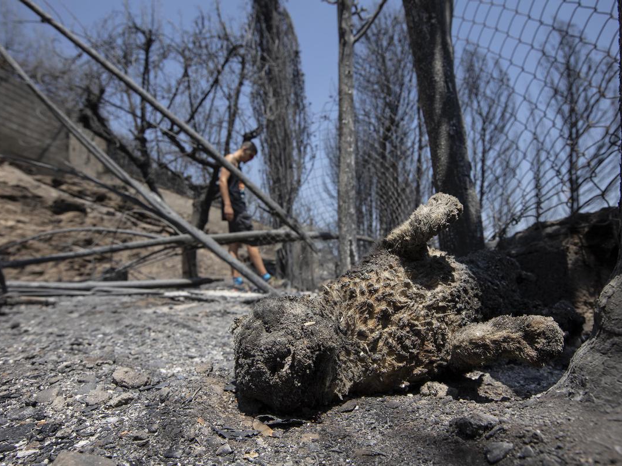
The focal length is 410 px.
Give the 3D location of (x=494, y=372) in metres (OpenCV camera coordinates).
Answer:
(0.77, 0.59, 1.68)

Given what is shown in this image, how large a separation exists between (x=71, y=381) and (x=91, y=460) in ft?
2.27

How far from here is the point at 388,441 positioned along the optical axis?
117 cm

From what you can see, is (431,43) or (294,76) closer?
(431,43)

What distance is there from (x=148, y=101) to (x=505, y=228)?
2.67 metres

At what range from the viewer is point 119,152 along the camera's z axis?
8.02 m

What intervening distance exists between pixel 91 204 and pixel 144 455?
4.91 meters

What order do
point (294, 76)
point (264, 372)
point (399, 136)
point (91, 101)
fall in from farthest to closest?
1. point (91, 101)
2. point (294, 76)
3. point (399, 136)
4. point (264, 372)

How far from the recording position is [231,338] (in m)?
2.43

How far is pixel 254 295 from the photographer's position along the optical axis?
13.7 ft

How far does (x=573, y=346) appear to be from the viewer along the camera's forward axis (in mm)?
1815

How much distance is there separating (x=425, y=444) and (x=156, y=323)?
2165 millimetres

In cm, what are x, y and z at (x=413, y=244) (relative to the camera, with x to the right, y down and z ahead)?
(41, 5, 161)

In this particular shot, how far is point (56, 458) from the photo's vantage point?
43.7 inches

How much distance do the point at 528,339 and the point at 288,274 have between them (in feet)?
13.1

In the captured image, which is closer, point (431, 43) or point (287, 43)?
point (431, 43)

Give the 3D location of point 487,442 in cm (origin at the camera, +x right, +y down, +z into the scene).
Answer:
(45, 53, 101)

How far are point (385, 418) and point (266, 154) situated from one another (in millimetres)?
4205

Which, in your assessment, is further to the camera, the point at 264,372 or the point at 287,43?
the point at 287,43

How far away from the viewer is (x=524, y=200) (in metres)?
2.43

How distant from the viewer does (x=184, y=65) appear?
6.51 meters

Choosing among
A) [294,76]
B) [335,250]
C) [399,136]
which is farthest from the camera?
[294,76]

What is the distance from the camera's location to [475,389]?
1.52 meters
